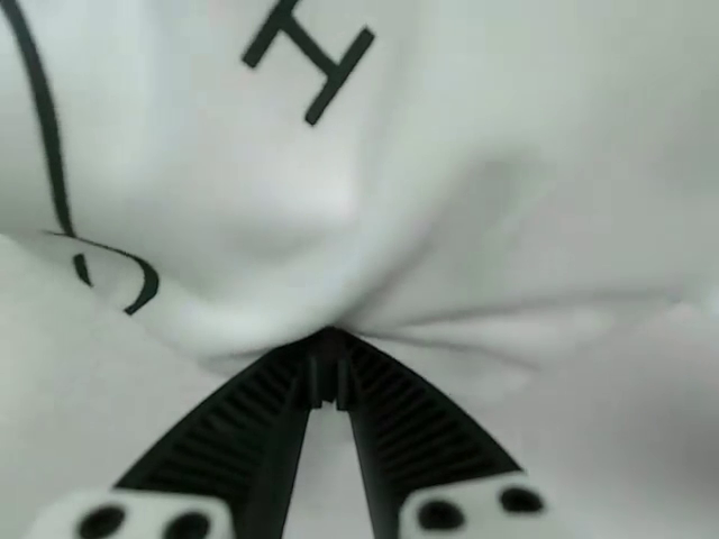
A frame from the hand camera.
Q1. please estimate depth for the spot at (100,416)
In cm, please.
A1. approximately 14.5 cm

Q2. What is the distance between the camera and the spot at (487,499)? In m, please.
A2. approximately 0.082 m

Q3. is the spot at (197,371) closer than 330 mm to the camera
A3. yes

